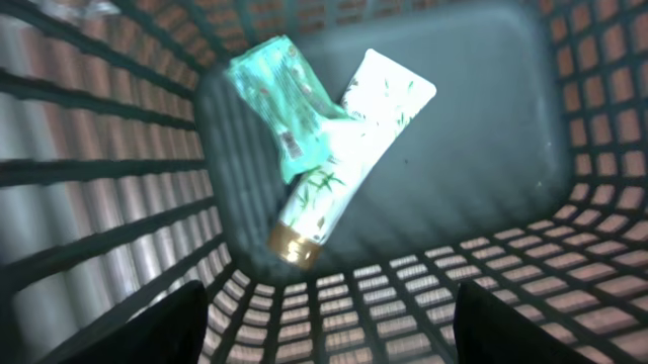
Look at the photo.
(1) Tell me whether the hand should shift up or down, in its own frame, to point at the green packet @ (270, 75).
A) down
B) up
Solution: B) up
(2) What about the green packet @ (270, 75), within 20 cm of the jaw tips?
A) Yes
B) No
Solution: B) No
